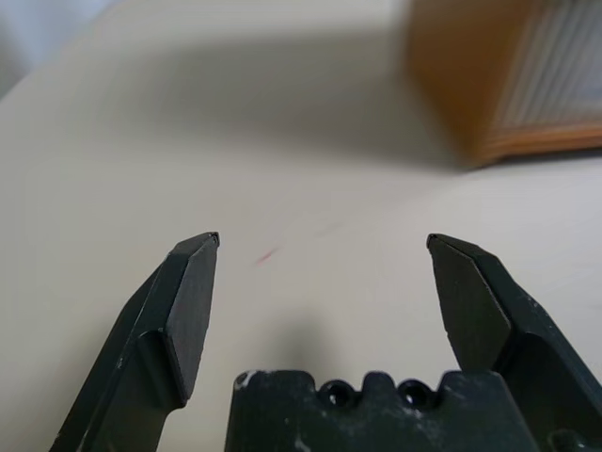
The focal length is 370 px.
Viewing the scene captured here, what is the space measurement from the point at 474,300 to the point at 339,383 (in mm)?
39

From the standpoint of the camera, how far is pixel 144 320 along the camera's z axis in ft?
0.22

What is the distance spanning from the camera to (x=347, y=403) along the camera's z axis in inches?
2.47

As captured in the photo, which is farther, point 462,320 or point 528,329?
point 462,320

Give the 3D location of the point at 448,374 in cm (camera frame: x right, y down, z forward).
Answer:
(2.5, 2.5, 6.3)

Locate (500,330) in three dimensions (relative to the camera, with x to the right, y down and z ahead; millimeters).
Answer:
(39, 20, 71)

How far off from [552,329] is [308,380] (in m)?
0.05

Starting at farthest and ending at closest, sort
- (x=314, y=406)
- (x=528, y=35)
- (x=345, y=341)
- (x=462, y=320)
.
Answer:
(x=528, y=35) → (x=345, y=341) → (x=462, y=320) → (x=314, y=406)

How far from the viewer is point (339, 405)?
63 millimetres

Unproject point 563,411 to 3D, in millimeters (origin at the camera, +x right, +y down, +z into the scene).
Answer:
(45, 32, 63)

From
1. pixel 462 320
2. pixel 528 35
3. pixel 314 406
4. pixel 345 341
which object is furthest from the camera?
pixel 528 35

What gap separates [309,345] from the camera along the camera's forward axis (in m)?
0.13

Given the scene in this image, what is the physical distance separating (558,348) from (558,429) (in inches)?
0.56

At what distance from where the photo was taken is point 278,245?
169 mm

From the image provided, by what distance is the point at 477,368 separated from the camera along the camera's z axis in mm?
79

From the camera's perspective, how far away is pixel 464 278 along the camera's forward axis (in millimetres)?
88

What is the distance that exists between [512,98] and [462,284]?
15.4 cm

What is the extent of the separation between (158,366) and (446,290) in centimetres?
7.3

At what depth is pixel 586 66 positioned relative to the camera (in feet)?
0.62

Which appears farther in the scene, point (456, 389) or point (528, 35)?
point (528, 35)

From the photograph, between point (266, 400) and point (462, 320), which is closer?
point (266, 400)

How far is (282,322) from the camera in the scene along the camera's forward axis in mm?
140
